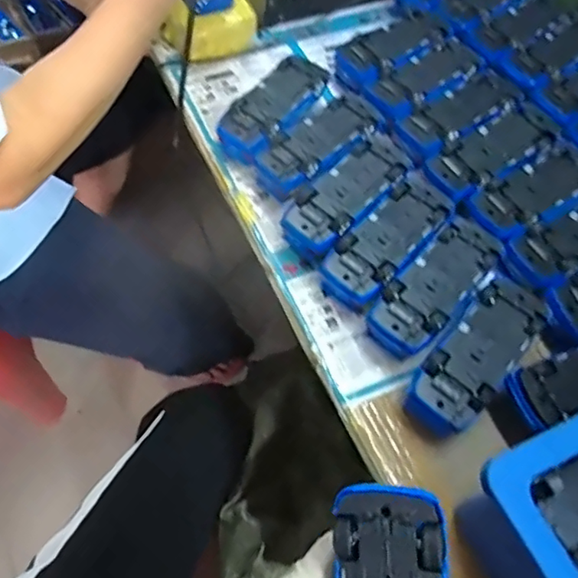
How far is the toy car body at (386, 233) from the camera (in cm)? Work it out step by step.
Endpoints: (435, 187), (330, 295)
Actual size ≈ 12.9 cm
Apparent size = √((435 − 330)² + (295 − 187)²) = 151 px
Focal length ≈ 550 px
Depth = focal length × actual size / apparent size = 550 × 12.9 / 151 = 47.0 cm
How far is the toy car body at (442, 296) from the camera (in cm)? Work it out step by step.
Endpoints: (487, 232), (379, 344)
Actual size ≈ 12.6 cm
Apparent size = √((487 − 379)² + (344 − 232)²) = 156 px
Depth = focal length × actual size / apparent size = 550 × 12.6 / 156 = 44.4 cm
